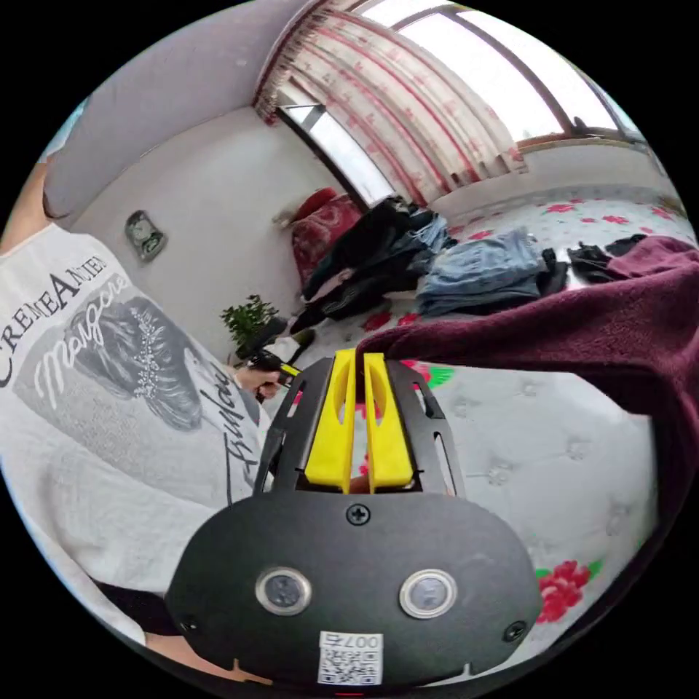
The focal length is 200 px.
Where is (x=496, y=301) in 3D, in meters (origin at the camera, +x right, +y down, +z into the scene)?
(0.371, -0.143, 0.434)

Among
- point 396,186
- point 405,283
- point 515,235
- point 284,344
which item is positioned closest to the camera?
point 515,235

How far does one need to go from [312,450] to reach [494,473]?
0.967ft

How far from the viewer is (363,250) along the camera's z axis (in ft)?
2.489

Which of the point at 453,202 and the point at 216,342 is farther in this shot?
the point at 216,342

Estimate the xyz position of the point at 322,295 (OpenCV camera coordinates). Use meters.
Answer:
(-0.138, -0.295, 0.959)

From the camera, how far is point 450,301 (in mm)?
542

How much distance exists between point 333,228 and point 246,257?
2.731ft

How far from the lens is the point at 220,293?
156.4 cm

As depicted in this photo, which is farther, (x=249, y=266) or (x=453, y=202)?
(x=249, y=266)

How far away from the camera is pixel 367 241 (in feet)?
2.351

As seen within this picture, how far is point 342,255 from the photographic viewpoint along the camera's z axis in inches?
31.39

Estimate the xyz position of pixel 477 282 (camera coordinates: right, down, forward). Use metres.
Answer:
(0.334, -0.195, 0.460)

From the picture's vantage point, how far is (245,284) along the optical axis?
64.94 inches

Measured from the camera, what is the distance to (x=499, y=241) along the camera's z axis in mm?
483

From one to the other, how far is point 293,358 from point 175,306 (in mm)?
1366

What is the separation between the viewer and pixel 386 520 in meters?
0.042

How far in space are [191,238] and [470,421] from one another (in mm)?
2269

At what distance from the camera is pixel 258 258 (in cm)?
165.5

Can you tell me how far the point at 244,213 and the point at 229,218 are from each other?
0.143 m

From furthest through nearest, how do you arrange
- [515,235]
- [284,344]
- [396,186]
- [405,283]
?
1. [396,186]
2. [284,344]
3. [405,283]
4. [515,235]

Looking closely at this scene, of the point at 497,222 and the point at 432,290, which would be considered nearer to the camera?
the point at 432,290

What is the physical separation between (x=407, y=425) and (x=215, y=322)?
6.436 ft
